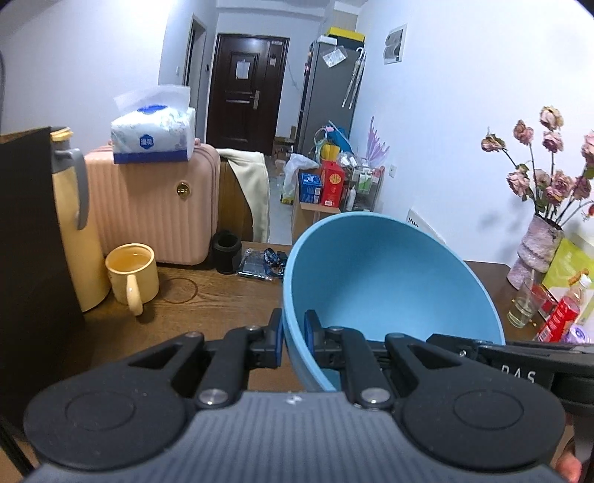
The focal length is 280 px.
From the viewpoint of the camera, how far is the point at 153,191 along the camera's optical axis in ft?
1.509

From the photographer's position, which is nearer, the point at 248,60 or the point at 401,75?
the point at 401,75

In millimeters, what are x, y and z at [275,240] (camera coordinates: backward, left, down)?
(-2409, 177, -59)

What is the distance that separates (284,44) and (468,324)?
195.86 inches

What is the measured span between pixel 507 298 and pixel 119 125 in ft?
3.355

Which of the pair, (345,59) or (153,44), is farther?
(345,59)

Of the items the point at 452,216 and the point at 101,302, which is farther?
the point at 452,216

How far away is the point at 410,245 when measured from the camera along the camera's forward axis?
19.8cm

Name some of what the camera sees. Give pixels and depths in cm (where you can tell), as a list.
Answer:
- vase (535,253)
- glass (524,307)
- blue bowl (386,282): 20.6 cm
- yellow mug (132,273): 40.7 cm
- tall flask (76,230): 33.2 cm
- counter (208,297): 50.2 cm

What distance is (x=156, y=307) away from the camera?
453 millimetres

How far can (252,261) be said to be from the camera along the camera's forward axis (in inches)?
23.91

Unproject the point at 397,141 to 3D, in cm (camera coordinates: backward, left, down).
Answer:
(-184.3, -74.9, -77.7)

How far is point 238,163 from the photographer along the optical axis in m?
0.749

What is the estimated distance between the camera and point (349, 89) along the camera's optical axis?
2.684 meters

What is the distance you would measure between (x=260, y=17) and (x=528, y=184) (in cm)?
478.5

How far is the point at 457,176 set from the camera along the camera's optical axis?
3.899ft

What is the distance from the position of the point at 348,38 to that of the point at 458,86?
2.033 m

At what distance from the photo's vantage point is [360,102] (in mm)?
2650
